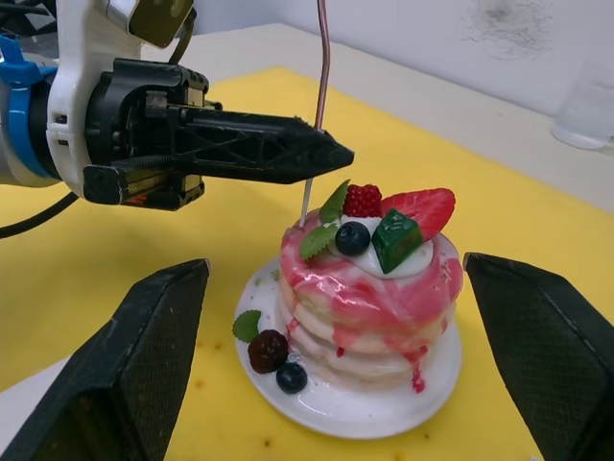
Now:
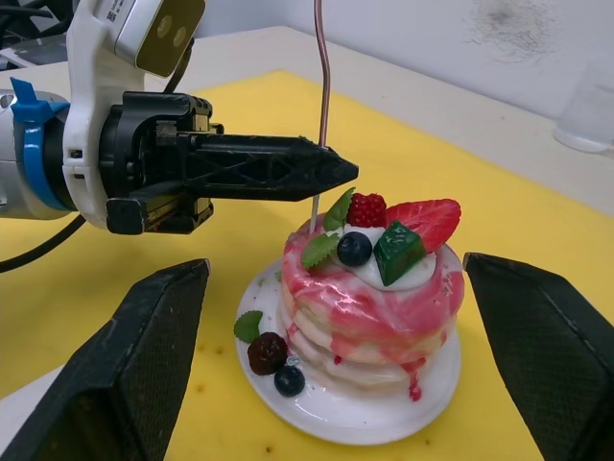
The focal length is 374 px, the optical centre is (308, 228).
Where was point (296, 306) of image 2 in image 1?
[296, 299]
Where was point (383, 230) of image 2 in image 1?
[380, 219]
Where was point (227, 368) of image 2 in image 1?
[226, 363]
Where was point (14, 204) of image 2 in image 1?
moved
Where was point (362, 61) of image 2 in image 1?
[359, 60]
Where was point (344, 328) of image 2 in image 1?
[346, 318]
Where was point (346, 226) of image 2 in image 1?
[343, 217]
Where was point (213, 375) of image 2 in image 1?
[212, 369]
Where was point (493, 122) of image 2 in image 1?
[491, 119]
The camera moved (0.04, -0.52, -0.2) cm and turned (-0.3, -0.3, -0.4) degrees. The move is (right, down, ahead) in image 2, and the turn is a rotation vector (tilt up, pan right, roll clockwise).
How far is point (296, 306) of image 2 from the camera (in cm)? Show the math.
Match in image 1: (296, 299)
Lens distortion: small
With the camera's turn undone = (296, 299) rotated by (0.3, 0.3, 0.4) degrees = (297, 297)
Disparity in y = 297 - 306 = -9 px, too small to triangulate
Estimated depth ~ 16.8 cm
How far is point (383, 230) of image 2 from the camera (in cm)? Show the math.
Match in image 1: (380, 219)
Lens distortion: small
With the camera's turn undone = (380, 219) rotated by (0.3, 0.3, 0.4) degrees = (382, 218)
Disparity in y = 218 - 230 = -12 px
Pixels from centre = 218 - 228 = -10 px
Depth = (focal length * move down - pixels from centre * move ahead) / disparity = (374 * (-0.52) - (-10) * (-0.2)) / (-12) = (-194.48 - 2) / (-12) = -196.48 / (-12) = 16.4 cm
